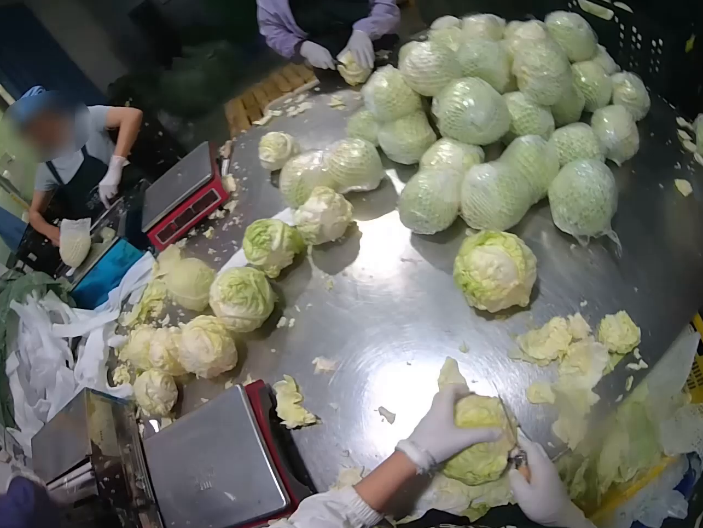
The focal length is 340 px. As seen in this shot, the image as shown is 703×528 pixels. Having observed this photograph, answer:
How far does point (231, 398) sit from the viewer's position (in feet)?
1.739

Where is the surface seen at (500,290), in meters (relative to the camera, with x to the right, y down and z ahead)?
(0.219, 0.040, 0.461)

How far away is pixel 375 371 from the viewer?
57.2cm

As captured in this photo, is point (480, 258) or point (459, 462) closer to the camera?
point (459, 462)

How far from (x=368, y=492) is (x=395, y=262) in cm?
43.9

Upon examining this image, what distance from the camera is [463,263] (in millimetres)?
494

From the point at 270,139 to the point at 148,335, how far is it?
0.636 m

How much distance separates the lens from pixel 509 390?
0.476 metres

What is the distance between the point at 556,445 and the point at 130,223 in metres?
1.359

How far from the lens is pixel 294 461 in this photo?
555 mm

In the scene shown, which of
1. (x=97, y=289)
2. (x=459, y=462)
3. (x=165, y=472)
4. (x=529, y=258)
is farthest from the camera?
(x=97, y=289)

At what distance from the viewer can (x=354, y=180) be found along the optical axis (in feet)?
2.383

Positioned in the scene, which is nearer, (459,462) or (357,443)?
(459,462)

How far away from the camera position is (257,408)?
1.748ft

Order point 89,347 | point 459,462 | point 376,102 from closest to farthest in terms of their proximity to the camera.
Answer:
point 459,462, point 376,102, point 89,347

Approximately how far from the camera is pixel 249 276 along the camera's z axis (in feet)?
2.125

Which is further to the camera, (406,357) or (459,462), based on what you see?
(406,357)

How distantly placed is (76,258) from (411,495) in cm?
132.4

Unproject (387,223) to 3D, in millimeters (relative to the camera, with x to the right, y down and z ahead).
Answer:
(80, -90, 751)

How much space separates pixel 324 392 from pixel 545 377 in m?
0.390

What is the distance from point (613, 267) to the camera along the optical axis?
50.8 cm

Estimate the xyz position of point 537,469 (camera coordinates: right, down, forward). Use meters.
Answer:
(0.238, 0.266, 0.324)

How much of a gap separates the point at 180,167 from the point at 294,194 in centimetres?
60.7
